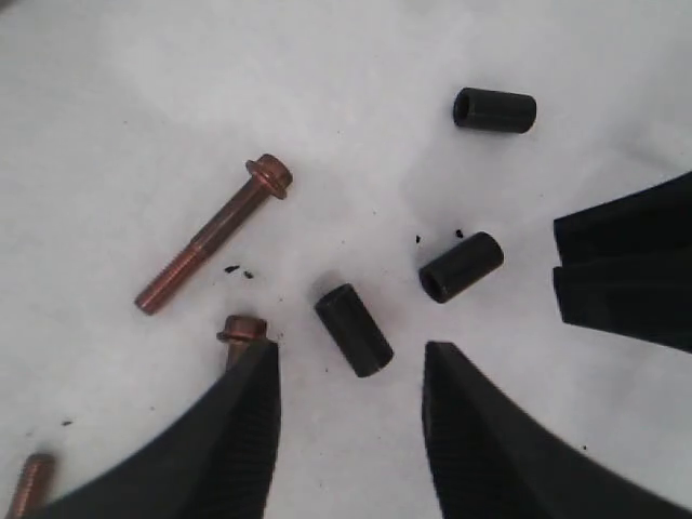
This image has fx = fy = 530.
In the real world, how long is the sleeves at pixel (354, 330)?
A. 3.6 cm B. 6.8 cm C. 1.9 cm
A
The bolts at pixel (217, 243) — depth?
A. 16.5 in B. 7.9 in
B
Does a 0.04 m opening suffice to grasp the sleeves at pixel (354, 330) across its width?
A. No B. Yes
B
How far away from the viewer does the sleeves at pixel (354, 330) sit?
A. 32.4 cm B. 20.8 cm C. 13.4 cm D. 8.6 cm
B
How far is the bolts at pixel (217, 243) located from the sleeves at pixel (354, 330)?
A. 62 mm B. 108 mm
A
